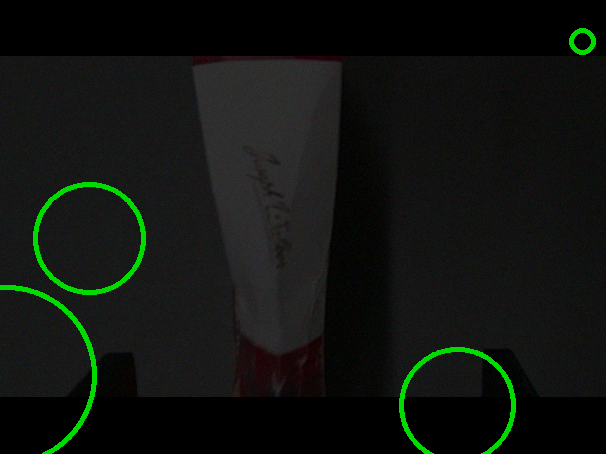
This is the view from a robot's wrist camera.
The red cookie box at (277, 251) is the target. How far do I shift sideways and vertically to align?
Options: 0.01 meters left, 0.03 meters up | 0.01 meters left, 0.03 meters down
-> 0.01 meters left, 0.03 meters up
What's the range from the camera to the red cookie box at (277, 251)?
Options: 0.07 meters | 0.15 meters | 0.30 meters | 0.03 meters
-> 0.15 meters
